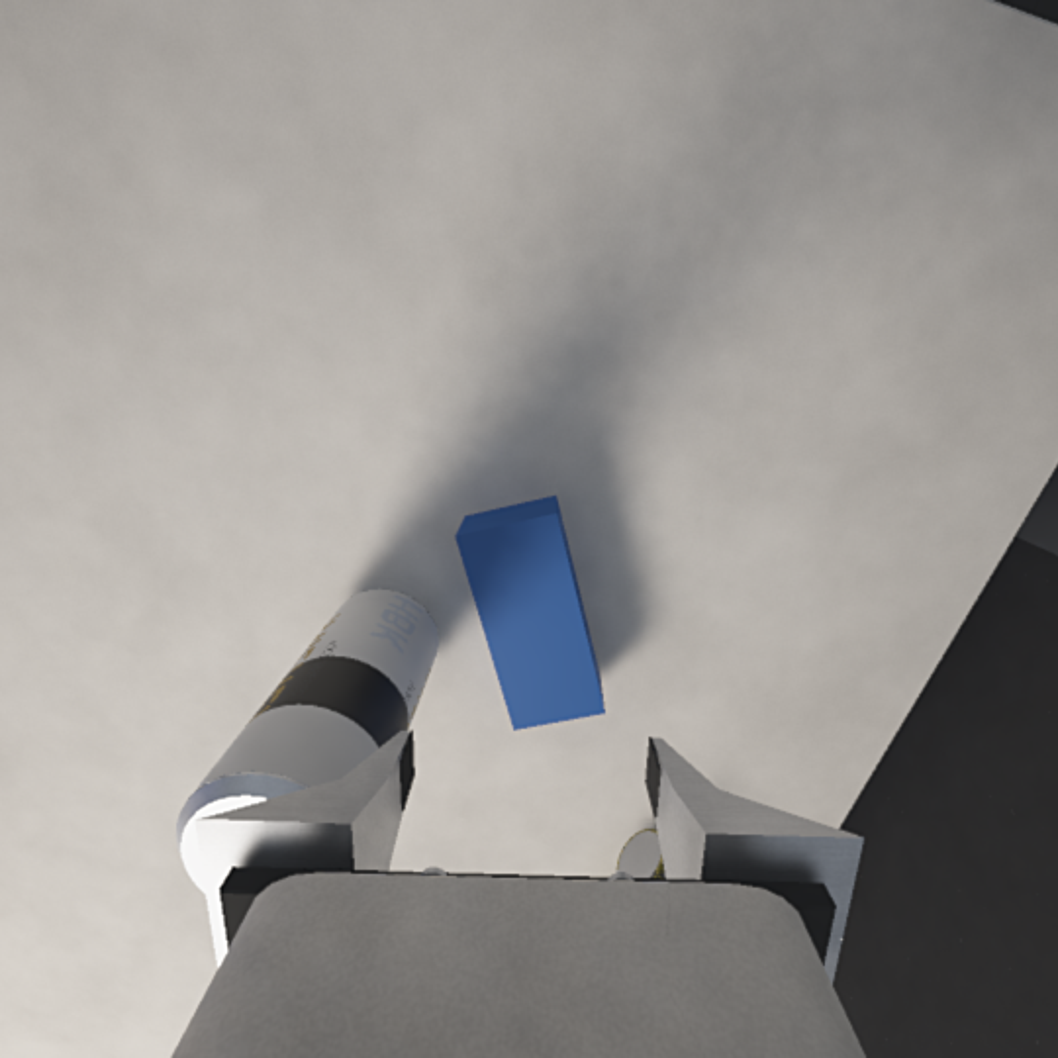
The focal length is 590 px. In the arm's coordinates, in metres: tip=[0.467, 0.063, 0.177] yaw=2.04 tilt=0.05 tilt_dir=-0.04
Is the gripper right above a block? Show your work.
Block: pixel (531, 612)
Spot straight below the gripper: (539, 605)
Offset right in the image ≈ -0.004 m
Offset up in the image ≈ -0.003 m
Image right, in the arm's axes = (cos(yaw), sin(yaw)) = (cos(2.04), sin(2.04)) = (-0.452, 0.892)
Image up, in the arm's axes = (-sin(yaw), cos(yaw)) = (-0.892, -0.452)
Move = offset right · image right + offset up · image up = -0.004 · (-0.452, 0.892) + (-0.003) · (-0.892, -0.452) = (0.004, -0.002) m
New position = tip + move = (0.467, 0.063) + (0.004, -0.002) = (0.471, 0.061) m
Distance to move = √(0.004² + (-0.002)²) = 0.004 m
Lined up (within 0.02 m)? 0.004 < 0.02, so yes
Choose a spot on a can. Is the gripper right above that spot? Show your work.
Can: pixel (324, 710)
Spot straight below the gripper: (539, 605)
Offset right in the image ≈ -0.068 m
Offset up in the image ≈ -0.007 m
Image right, in the arm's axes = (cos(yaw), sin(yaw)) = (cos(2.04), sin(2.04)) = (-0.452, 0.892)
Image up, in the arm's axes = (-sin(yaw), cos(yaw)) = (-0.892, -0.452)
Move = offset right · image right + offset up · image up = -0.068 · (-0.452, 0.892) + (-0.007) · (-0.892, -0.452) = (0.037, -0.057) m
New position = tip + move = (0.467, 0.063) + (0.037, -0.057) = (0.504, 0.006) m
Distance to move = √(0.037² + (-0.057)²) = 0.068 m
Lined up (within 0.02 m)? 0.068 ≥ 0.02, so no
